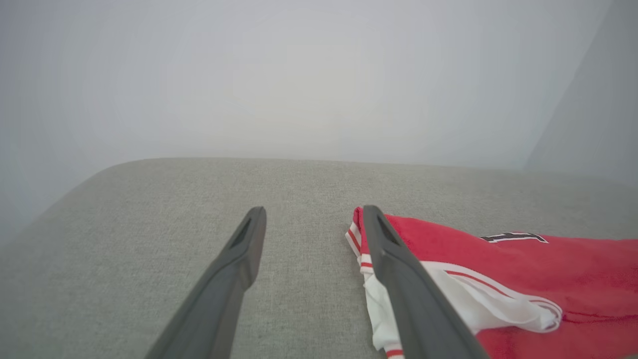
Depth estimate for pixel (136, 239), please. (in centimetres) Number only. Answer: 25.4
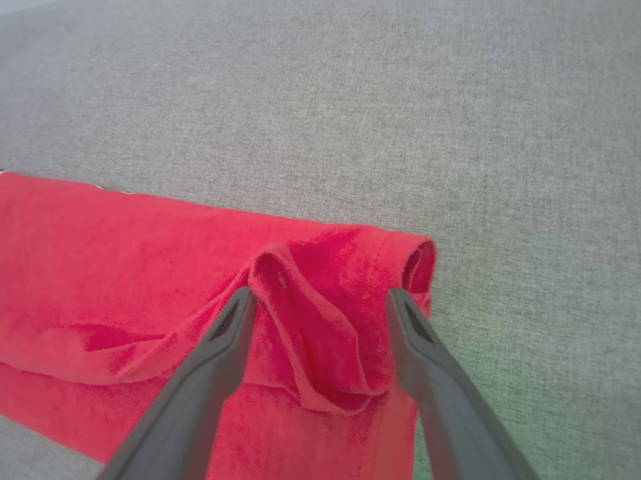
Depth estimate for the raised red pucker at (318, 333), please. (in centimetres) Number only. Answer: 11.5
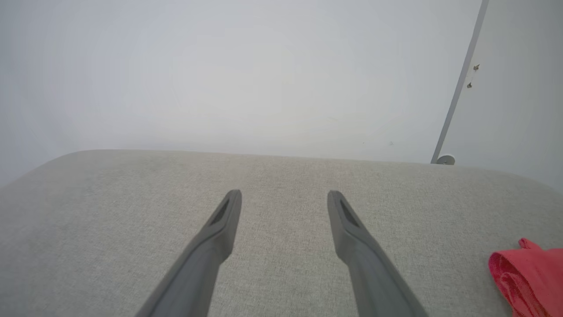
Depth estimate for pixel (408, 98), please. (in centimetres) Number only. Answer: 47.6
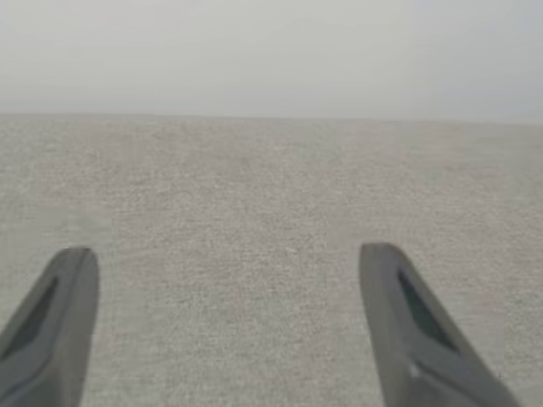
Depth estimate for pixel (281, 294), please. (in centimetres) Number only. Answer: 28.0
